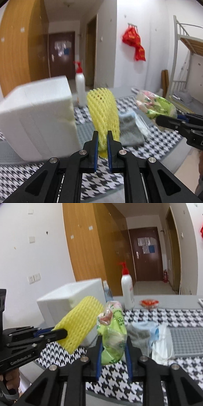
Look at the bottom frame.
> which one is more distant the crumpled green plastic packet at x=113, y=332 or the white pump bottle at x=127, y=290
The white pump bottle.
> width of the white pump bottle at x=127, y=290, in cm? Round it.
5cm.
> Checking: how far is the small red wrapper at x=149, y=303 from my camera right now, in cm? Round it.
44cm.
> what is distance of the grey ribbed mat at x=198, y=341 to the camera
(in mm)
222mm.
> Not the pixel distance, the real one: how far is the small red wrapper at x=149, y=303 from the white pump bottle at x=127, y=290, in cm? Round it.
11cm.
